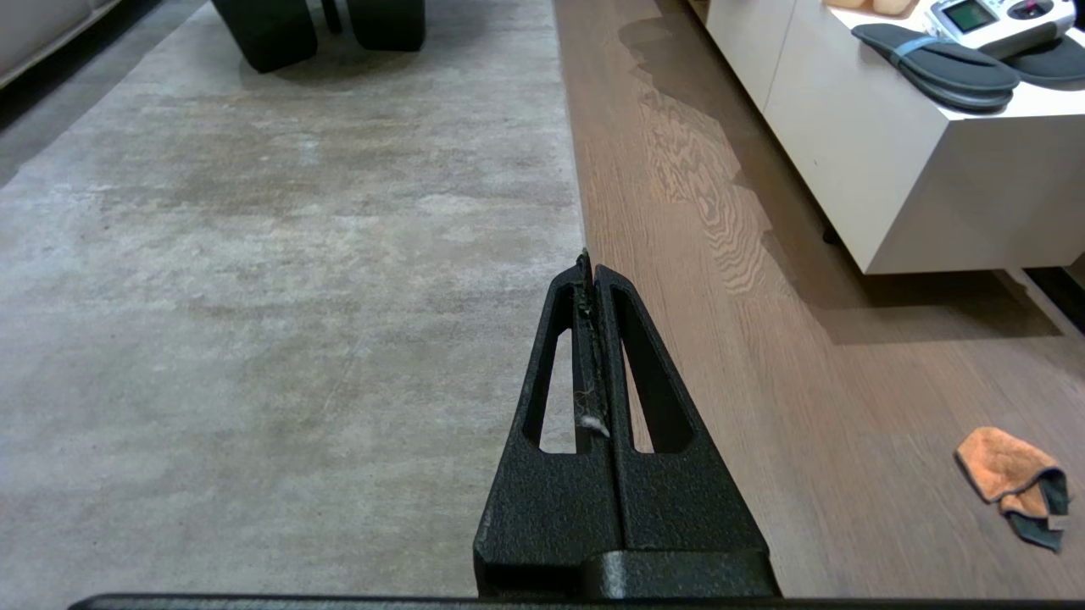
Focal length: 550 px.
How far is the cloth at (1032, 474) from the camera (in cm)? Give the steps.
Physical span ≈ 9.9 cm
Edges: (998, 507), (1051, 456)
Span in pixels = √((1051 − 998)² + (507 − 456)²) = 74 px
Depth = focal length × physical span ÷ span in pixels = 550 × 9.9 ÷ 74 = 73.6 cm
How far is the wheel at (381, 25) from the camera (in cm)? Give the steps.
Physical span ≈ 24.7 cm
Edges: (353, 25), (425, 25)
Span in pixels = 425 − 353 = 72 px
Depth = focal length × physical span ÷ span in pixels = 550 × 24.7 ÷ 72 = 188.7 cm
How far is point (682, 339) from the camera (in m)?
1.004
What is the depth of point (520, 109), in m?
1.593
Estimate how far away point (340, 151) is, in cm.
145.7
